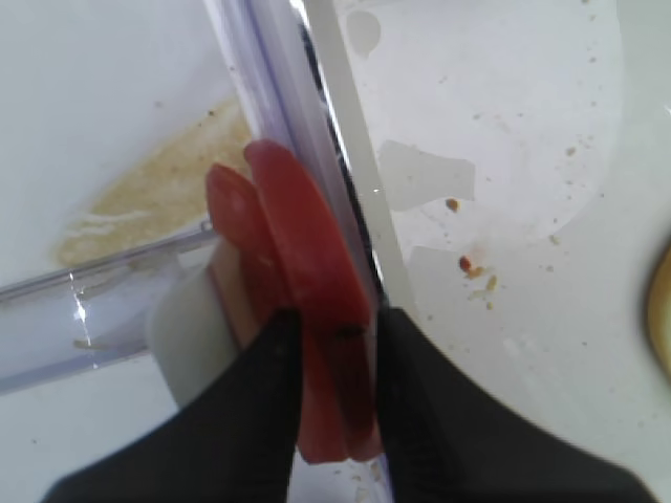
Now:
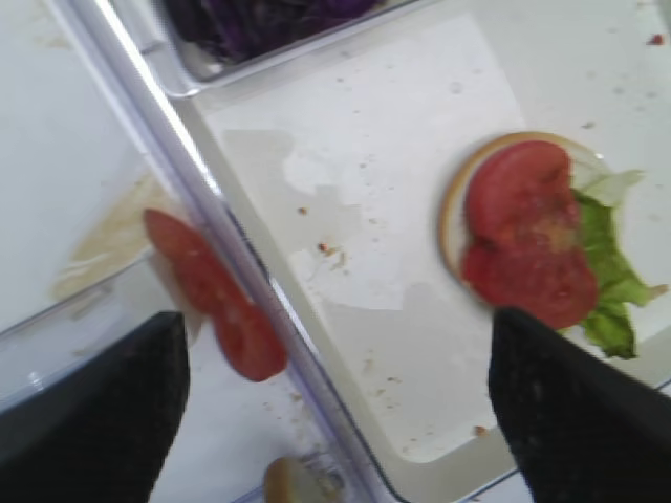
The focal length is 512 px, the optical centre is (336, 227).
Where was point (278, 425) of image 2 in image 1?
[339, 483]
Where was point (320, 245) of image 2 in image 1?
[462, 260]
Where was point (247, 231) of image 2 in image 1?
[363, 219]
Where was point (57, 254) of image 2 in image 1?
[70, 198]
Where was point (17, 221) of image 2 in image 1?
[14, 136]
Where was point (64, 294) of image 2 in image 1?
[73, 259]
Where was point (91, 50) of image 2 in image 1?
out of view
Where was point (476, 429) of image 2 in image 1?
out of view
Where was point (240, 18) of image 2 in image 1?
out of view
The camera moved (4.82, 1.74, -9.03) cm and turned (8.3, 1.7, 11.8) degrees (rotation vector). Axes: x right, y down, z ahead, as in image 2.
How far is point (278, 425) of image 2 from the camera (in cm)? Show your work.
Match in image 1: (339, 483)
Lens distortion: small
Corrected for the turn = (339, 483) rotated by (-8.3, -1.7, -11.8) degrees = (388, 578)
Disparity in y = 578 - 425 = 153 px
Pixels from centre = 578 - 227 = 351 px
Depth = (focal length * move down - pixels from centre * move ahead) / disparity = (512 * 1.74 - 351 * (-9.03)) / 153 = (890.88 - (-3169.53)) / 153 = 4060.41 / 153 = 26.5 cm
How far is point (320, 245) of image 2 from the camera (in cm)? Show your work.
Match in image 1: (462, 260)
Lens distortion: small
Corrected for the turn = (462, 260) rotated by (-8.3, -1.7, -11.8) degrees = (460, 309)
Disparity in x = 460 - 320 = 140 px
Pixels from centre = 460 - 336 = 124 px
Depth = (focal length * move right - pixels from centre * move ahead) / disparity = (512 * 4.82 - 124 * (-9.03)) / 140 = (2467.84 - (-1119.72)) / 140 = 3587.56 / 140 = 25.6 cm
